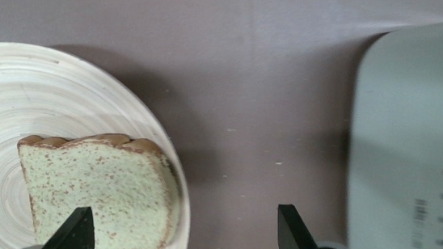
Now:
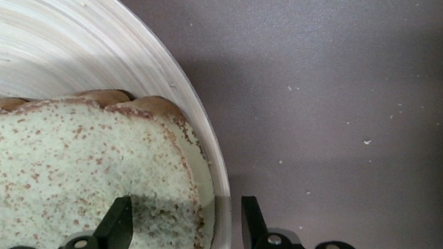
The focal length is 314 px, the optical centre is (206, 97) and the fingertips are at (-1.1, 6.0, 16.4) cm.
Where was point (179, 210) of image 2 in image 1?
[158, 205]
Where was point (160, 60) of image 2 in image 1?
[147, 119]
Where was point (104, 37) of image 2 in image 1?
[114, 104]
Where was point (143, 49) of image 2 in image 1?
[138, 113]
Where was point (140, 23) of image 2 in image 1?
[137, 100]
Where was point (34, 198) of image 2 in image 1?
[70, 199]
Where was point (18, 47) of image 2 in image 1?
[61, 107]
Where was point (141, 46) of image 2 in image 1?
[136, 111]
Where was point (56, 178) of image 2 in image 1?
[85, 187]
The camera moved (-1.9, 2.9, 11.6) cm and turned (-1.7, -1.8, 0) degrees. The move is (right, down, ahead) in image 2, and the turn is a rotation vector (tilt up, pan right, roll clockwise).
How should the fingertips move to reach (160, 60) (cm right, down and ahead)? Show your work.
In image 1: (147, 119)
Lens distortion: small
With the camera's turn undone = (147, 119) rotated by (1.7, 1.8, 0) degrees = (157, 110)
Disparity in y = 110 - 60 = 50 px
Pixels from centre = 110 - 97 = 13 px
Depth = (focal length × move down - pixels from centre × move ahead) / disparity = (314 × 2.9 - 13 × 11.6) / 50 = (910.6 - 150.8) / 50 = 759.8 / 50 = 15.2 cm
Right of the camera = (x - centre x) × depth / focal length = (160 - 206) × 15.2 / 314 = -2.2 cm
Down from the camera = (y - centre y) × depth / focal length = (60 - 97) × 15.2 / 314 = -1.8 cm
From the fingertips = (right, down, depth) - fingertips = (-2.2, -1.8, 15.2) - (-1.1, 6.0, 16.4) = (-1.1, -7.8, -1.2) cm
Between the fingers? no
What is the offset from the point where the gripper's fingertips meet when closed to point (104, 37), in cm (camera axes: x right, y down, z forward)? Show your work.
In image 1: (114, 104)
Lens distortion: small
With the camera's turn undone = (114, 104) rotated by (1.7, 1.8, 0) degrees = (125, 95)
Disparity in y = 95 - 37 = 58 px
Pixels from centre = 95 - 97 = -2 px
Depth = (focal length × move down - pixels from centre × move ahead) / disparity = (314 × 2.9 - (-2) × 11.6) / 58 = (910.6 - (-23.2)) / 58 = 933.8 / 58 = 16.1 cm
Right of the camera = (x - centre x) × depth / focal length = (104 - 206) × 16.1 / 314 = -5.2 cm
Down from the camera = (y - centre y) × depth / focal length = (37 - 97) × 16.1 / 314 = -3.1 cm
From the fingertips = (right, down, depth) - fingertips = (-5.2, -3.1, 16.1) - (-1.1, 6.0, 16.4) = (-4.1, -9.1, -0.3) cm
Between the fingers? no
